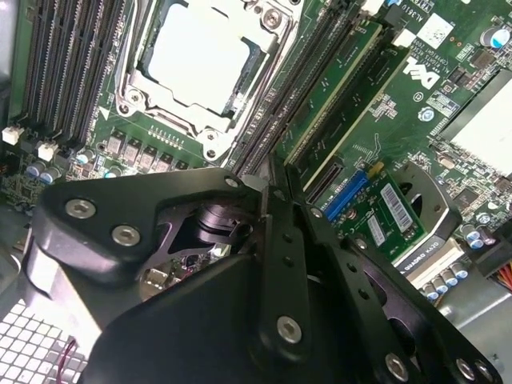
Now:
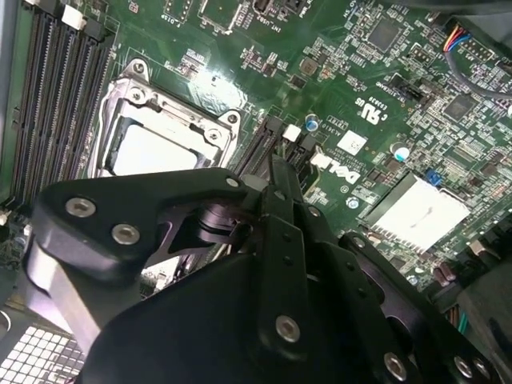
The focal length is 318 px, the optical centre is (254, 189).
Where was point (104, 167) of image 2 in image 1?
[136, 69]
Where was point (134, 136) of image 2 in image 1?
[175, 19]
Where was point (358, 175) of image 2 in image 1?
[436, 77]
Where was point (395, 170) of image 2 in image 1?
[483, 69]
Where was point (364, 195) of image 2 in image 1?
[441, 105]
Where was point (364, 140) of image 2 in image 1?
[450, 27]
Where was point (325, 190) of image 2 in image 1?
[395, 99]
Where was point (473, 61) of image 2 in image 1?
out of view
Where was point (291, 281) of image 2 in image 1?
on the gripper
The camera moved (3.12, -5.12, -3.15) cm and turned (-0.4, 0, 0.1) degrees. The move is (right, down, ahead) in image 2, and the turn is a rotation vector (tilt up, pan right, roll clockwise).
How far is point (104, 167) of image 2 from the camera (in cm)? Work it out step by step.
In image 1: (136, 69)
Lens distortion: small
With the camera's turn undone = (136, 69) rotated by (0.4, 0, -0.1) degrees = (135, 67)
Shift in y = 67 - 167 = -100 px
Pixels from centre = 67 - 189 = -122 px
Depth = (focal length * move down - pixels from centre * move ahead) / shift = (318 * (-5.12) - (-122) * (-3.15)) / (-100) = (-1628.16 - 384.3) / (-100) = -2012.46 / (-100) = 20.1 cm
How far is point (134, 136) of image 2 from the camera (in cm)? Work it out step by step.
In image 1: (175, 19)
Lens distortion: small
With the camera's turn undone = (175, 19) rotated by (0.4, 0, -0.1) degrees = (174, 16)
Shift in y = 16 - 136 = -120 px
Pixels from centre = 16 - 189 = -173 px
Depth = (focal length * move down - pixels from centre * move ahead) / shift = (318 * (-5.12) - (-173) * (-3.15)) / (-120) = (-1628.16 - 544.95) / (-120) = -2173.11 / (-120) = 18.1 cm
